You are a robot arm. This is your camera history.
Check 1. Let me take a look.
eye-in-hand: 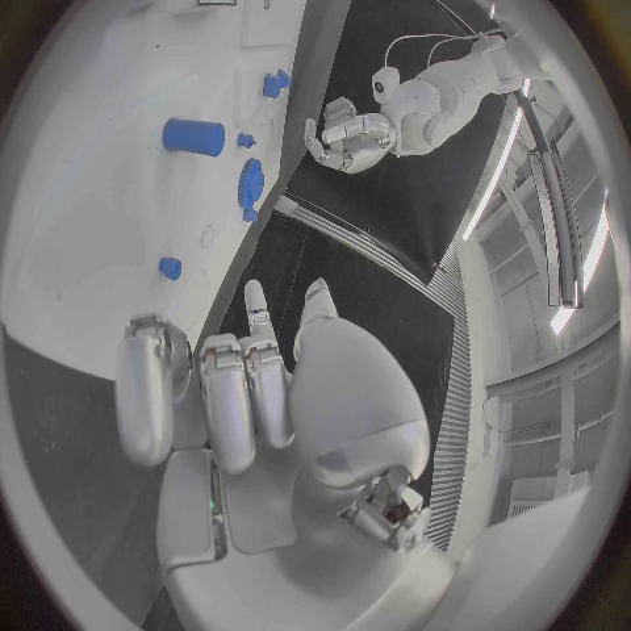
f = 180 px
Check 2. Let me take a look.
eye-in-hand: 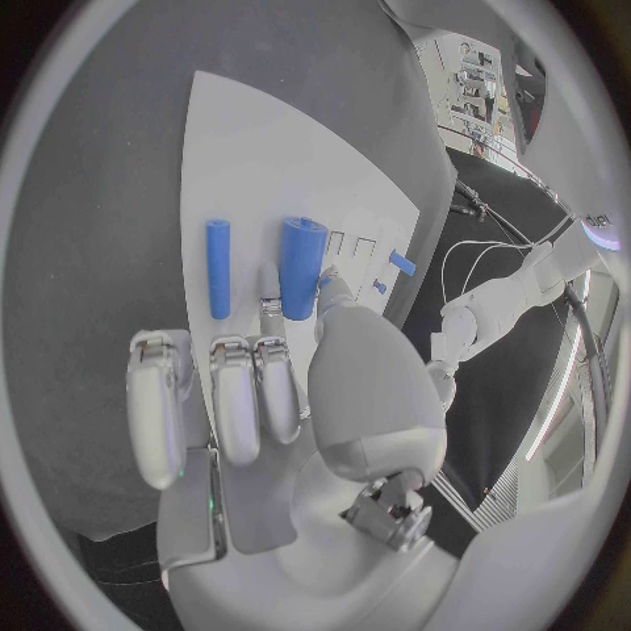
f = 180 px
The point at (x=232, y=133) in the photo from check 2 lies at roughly 3 inches from the camera.
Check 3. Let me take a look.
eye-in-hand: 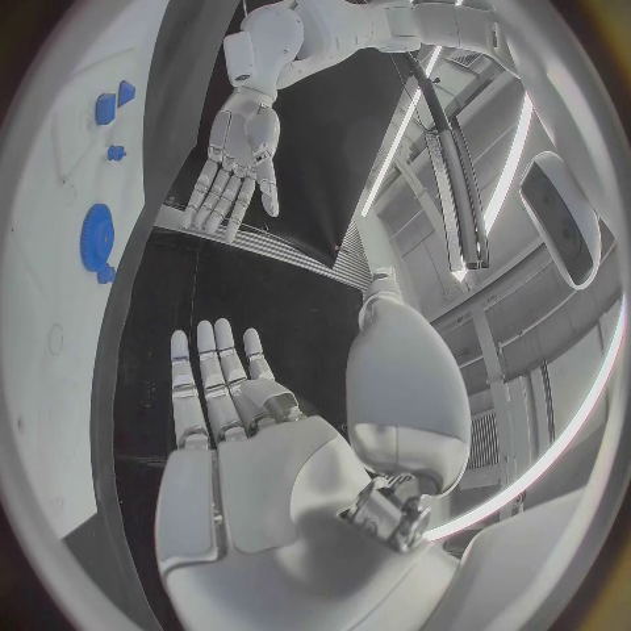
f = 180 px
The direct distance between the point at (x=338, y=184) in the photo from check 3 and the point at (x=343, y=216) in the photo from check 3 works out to 8 inches.
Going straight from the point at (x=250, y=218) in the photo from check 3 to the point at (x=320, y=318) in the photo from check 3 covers 24 inches.
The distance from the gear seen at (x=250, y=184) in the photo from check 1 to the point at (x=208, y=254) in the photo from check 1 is 4 inches.
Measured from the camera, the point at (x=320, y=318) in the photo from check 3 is 42 inches away.
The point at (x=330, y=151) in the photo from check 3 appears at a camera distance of 29 inches.
